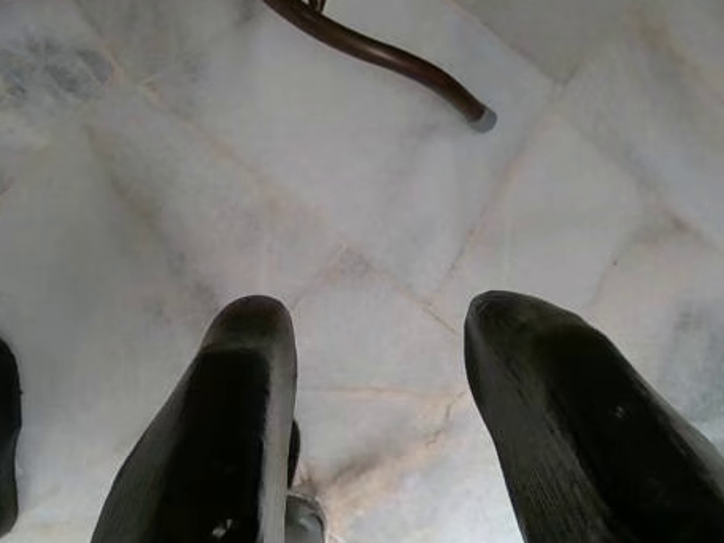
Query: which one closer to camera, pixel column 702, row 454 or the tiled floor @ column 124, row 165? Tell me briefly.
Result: Closer: pixel column 702, row 454
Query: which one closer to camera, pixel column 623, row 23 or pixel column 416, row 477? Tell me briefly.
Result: Closer: pixel column 416, row 477
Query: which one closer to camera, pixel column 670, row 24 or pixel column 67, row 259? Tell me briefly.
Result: Closer: pixel column 67, row 259
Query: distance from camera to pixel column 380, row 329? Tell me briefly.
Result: Approximately 25.9 inches.
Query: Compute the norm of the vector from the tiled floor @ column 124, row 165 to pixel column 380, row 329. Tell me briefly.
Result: About 12.3 inches apart.
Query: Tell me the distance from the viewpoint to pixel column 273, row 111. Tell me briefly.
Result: It's about 26.1 inches away.
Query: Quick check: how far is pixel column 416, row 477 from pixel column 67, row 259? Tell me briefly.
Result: It's about 16.3 inches.
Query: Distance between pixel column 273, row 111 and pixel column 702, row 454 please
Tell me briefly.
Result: approx 25.2 inches
